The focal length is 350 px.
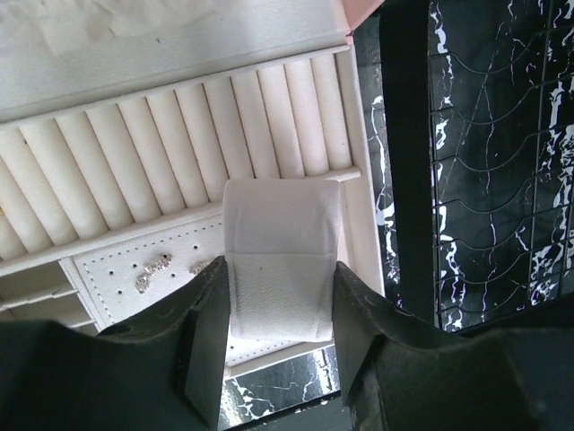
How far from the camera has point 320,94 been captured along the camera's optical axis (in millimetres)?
177

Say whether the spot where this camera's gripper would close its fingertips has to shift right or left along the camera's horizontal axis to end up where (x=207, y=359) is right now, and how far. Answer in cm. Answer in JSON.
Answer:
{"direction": "left", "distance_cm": 2.1}

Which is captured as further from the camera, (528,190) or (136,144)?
(528,190)

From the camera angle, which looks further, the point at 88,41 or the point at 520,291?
the point at 520,291

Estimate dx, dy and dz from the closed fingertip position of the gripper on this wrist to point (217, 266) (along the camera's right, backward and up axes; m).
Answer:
(-0.023, 0.024, 0.002)

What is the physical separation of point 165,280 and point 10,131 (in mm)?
96

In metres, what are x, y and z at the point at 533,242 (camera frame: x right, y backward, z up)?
(0.238, -0.336, -0.023)

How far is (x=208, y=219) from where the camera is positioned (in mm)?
183

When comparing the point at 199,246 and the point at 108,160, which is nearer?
the point at 108,160

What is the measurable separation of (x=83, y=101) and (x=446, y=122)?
0.799ft

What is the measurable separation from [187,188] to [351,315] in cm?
11.1

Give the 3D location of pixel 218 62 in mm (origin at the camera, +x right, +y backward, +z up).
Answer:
(-30, -149, 67)

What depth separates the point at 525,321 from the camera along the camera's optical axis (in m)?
0.336

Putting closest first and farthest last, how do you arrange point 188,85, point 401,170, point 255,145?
point 188,85 → point 255,145 → point 401,170

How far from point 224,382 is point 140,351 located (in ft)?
0.983

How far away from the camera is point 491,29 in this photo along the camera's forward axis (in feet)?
0.820

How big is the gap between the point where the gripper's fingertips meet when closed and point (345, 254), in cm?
7.9

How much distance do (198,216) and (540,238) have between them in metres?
0.331

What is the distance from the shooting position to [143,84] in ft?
0.483

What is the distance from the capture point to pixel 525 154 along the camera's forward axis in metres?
0.297

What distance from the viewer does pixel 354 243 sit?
0.685 ft

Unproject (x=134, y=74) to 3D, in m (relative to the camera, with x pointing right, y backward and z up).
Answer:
(-0.064, -0.144, 0.060)

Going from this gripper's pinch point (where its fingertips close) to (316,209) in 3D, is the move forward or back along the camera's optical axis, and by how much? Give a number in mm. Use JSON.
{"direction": "back", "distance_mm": 20}

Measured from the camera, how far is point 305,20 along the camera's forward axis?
0.146 m

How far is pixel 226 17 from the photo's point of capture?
0.134 meters

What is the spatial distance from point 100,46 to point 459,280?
33.6 centimetres

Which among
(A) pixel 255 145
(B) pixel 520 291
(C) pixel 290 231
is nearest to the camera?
(C) pixel 290 231
